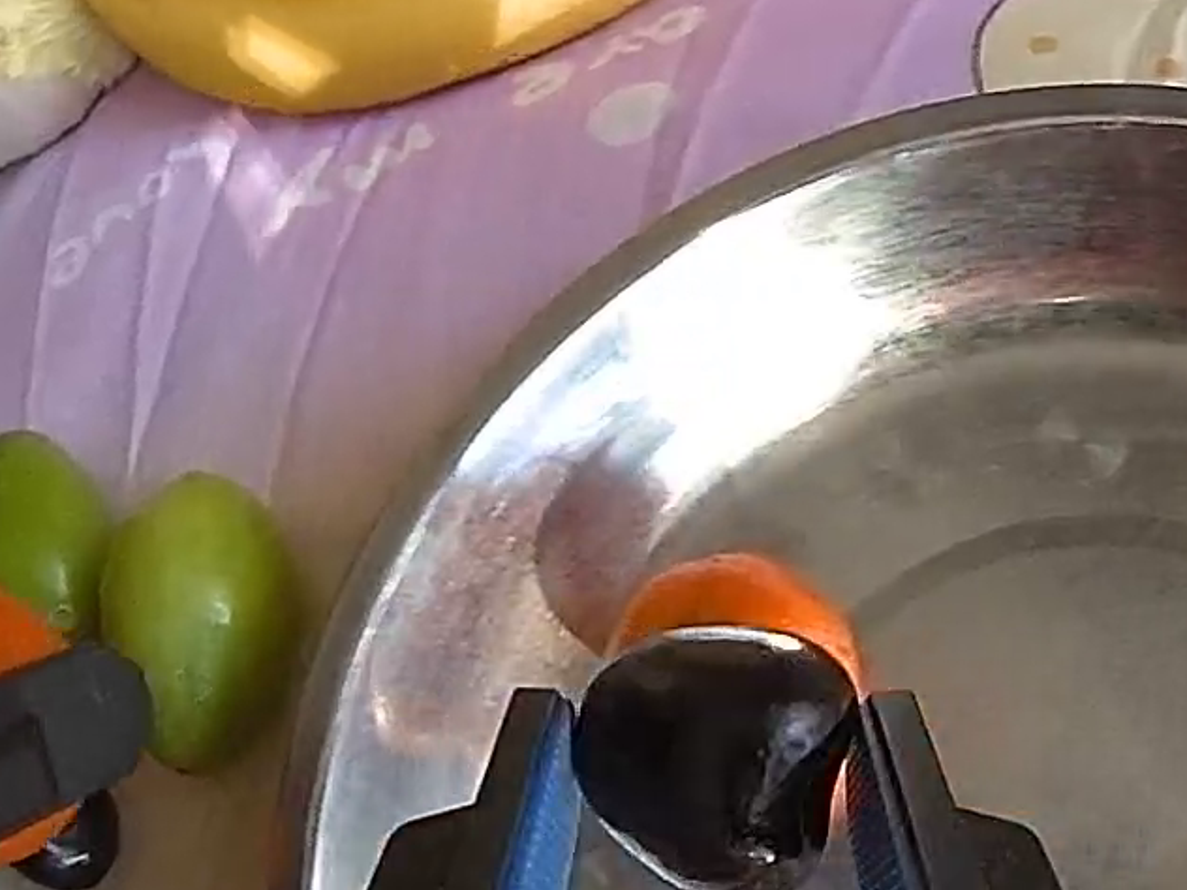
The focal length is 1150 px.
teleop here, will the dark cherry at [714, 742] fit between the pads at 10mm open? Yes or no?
No.
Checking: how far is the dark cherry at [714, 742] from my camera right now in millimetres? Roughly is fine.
108mm.
